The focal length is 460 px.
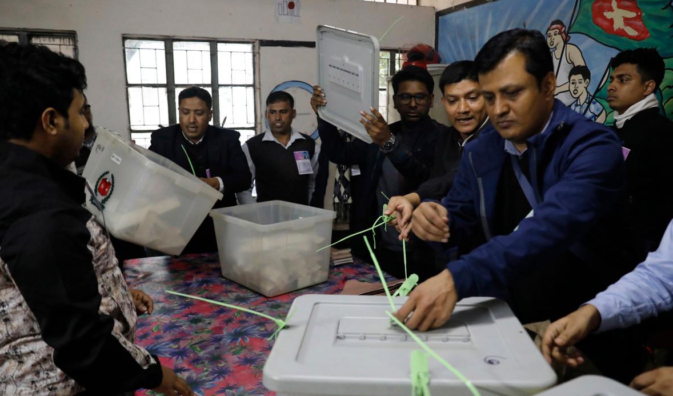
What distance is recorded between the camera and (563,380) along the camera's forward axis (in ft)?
3.46

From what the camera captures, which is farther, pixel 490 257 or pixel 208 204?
pixel 208 204

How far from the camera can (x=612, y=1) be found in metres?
3.93

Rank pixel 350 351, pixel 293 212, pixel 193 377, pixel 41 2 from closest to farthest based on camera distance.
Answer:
pixel 350 351 → pixel 193 377 → pixel 293 212 → pixel 41 2

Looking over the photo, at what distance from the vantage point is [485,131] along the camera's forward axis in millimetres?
1430

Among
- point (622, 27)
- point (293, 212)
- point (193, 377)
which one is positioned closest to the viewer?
point (193, 377)

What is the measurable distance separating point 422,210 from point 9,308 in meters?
1.01

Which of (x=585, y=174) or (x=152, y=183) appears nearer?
(x=585, y=174)

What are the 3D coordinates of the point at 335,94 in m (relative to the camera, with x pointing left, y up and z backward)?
(0.01, 0.53, -2.36)

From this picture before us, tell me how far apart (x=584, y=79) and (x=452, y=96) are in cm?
268

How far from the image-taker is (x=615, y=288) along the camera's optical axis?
38.7 inches

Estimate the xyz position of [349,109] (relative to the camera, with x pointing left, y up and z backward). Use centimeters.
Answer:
(-7, 44, -229)

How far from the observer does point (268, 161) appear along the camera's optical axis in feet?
11.4

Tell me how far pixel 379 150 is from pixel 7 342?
6.38 ft

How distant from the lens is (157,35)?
5174mm

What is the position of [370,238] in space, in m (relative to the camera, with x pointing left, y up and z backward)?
(-0.20, -0.24, -2.74)

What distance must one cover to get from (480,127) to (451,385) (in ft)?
5.64

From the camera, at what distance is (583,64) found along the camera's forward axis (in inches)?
166

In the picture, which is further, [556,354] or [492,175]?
[492,175]

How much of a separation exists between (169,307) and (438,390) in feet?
4.07

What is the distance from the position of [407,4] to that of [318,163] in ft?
12.6

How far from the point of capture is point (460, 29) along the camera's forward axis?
592cm

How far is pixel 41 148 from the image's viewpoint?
1.02m
